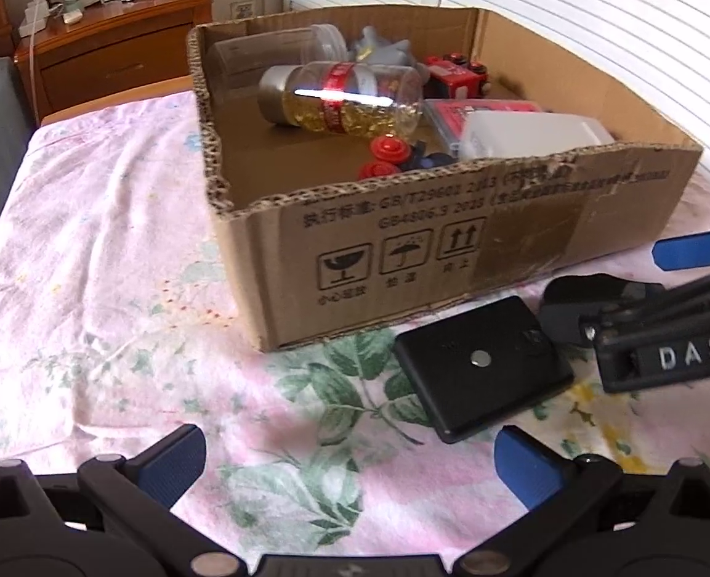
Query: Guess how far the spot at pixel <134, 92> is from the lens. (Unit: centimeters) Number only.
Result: 35.9
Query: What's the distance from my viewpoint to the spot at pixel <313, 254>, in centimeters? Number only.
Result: 15.2
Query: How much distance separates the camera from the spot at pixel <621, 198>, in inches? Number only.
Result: 7.7
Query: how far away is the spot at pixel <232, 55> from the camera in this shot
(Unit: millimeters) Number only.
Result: 272
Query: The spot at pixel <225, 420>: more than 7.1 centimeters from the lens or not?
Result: Yes.
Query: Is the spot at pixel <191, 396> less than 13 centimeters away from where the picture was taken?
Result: No.
